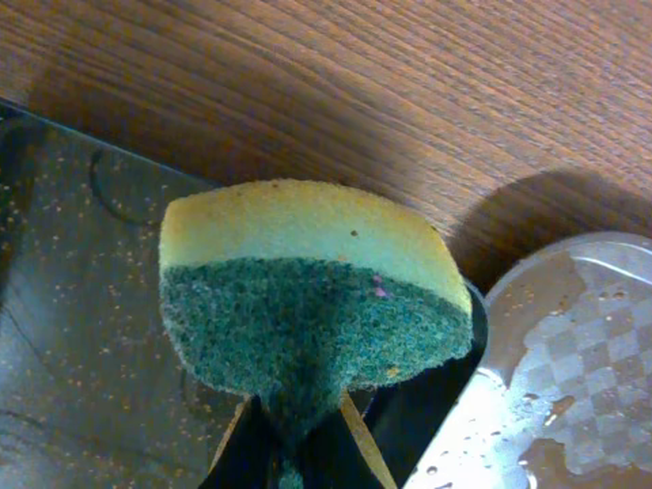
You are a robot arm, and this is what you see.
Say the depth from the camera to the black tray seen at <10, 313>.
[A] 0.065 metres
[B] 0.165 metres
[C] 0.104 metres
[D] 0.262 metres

[B]

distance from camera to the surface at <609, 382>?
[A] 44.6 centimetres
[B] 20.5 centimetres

[B]

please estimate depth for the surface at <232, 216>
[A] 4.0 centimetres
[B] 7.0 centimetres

[B]

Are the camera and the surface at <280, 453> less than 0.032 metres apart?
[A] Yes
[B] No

[B]

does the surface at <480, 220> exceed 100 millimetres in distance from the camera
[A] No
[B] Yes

[B]

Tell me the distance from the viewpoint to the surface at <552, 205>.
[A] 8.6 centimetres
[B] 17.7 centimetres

[B]

